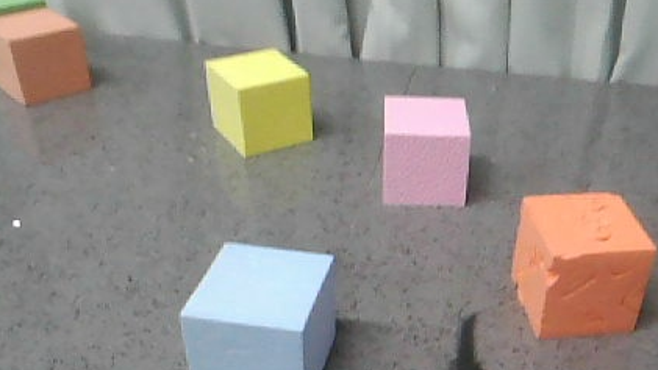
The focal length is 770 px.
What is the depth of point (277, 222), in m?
0.530
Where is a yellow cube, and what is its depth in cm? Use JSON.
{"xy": [260, 91], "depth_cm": 58.0}
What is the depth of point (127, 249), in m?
0.498
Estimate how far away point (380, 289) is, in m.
0.476
